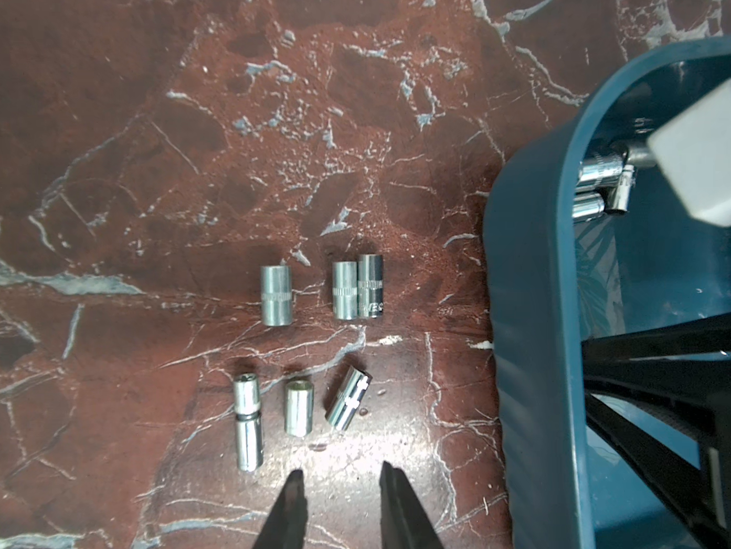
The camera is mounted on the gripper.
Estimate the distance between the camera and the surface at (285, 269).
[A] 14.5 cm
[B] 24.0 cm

A

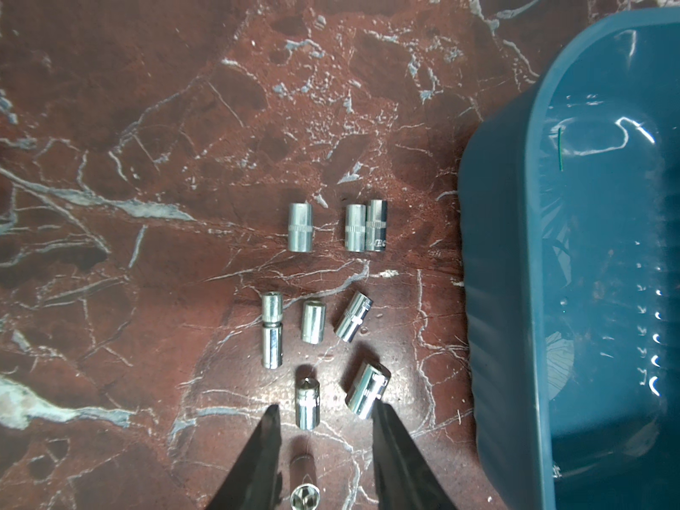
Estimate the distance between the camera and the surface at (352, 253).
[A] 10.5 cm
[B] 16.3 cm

B

